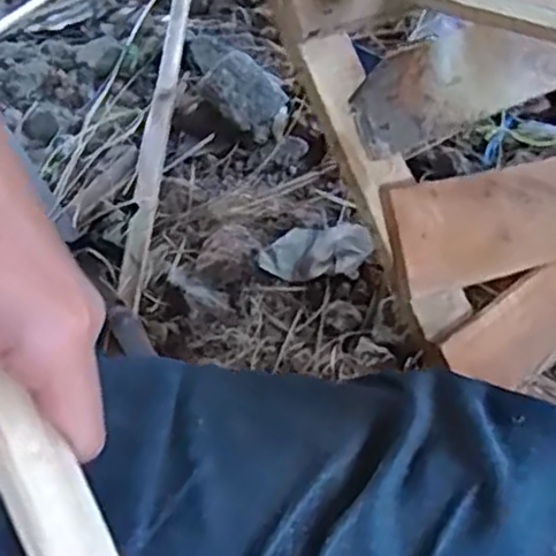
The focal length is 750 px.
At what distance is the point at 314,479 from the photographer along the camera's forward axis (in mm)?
346

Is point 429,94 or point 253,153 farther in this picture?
point 253,153

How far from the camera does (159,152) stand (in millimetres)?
871

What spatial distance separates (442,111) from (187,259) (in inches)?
12.38

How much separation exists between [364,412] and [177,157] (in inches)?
22.43

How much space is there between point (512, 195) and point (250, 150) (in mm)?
389

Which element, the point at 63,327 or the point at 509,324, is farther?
the point at 509,324

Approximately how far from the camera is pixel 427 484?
1.127 feet

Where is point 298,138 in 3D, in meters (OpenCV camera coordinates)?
(0.024, -0.164, 0.868)

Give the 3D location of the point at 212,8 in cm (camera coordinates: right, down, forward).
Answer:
(-10.3, -42.4, 114.2)

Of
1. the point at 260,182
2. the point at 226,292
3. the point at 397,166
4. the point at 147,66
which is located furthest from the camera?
the point at 147,66

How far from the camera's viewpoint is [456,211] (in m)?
0.56

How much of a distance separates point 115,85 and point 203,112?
0.502 ft

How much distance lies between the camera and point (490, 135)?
84.7 centimetres

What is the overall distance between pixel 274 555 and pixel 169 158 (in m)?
0.62

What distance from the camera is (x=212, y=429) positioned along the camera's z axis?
14.46 inches

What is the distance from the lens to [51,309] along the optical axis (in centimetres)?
23.4

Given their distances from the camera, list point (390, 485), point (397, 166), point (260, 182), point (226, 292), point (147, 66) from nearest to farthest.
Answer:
point (390, 485) → point (397, 166) → point (226, 292) → point (260, 182) → point (147, 66)

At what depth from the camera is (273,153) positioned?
2.814 ft

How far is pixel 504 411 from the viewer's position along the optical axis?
0.37m

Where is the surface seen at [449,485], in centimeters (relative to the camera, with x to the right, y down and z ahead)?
(7.4, 8.8, 34.2)

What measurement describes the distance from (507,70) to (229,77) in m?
0.36
